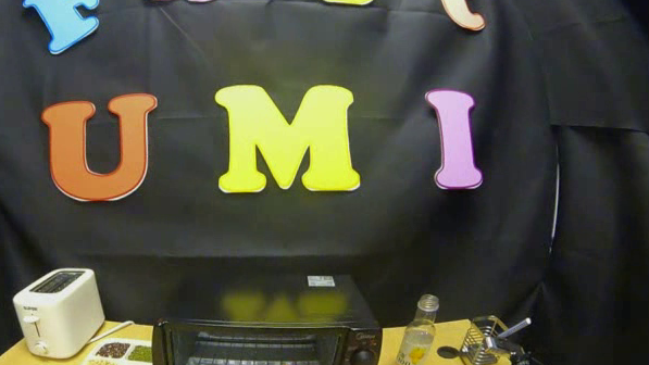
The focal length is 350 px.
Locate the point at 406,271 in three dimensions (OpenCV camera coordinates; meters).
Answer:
(0.231, 0.251, 0.891)

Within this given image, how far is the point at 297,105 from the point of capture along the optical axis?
0.862 meters

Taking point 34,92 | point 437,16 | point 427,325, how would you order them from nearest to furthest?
point 427,325
point 34,92
point 437,16

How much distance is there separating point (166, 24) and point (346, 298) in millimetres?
860

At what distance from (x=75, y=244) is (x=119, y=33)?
2.213 feet

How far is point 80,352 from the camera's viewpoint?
1.627ft

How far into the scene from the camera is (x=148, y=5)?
0.770 meters

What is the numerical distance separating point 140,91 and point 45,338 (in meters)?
0.706

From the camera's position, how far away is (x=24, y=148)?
2.082 ft

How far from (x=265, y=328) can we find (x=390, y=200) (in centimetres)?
55.0

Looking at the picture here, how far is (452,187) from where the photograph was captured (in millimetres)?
915

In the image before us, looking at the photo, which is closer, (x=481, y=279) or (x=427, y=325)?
(x=427, y=325)

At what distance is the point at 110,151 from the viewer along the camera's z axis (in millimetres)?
736

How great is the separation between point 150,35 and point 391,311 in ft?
3.470

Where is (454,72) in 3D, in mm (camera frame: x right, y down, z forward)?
(413, -366, 935)

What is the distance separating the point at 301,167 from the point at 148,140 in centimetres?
38.7

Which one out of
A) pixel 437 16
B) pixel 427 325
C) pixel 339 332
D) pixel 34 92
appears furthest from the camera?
pixel 437 16

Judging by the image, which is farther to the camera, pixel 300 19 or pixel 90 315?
pixel 300 19

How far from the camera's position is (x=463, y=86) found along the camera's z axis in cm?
93.5

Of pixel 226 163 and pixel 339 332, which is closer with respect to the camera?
pixel 339 332

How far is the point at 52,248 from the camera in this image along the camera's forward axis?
0.667 metres

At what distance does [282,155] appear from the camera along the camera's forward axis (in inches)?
33.31

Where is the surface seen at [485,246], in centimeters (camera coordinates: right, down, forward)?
(49.5, 18.1, 94.4)
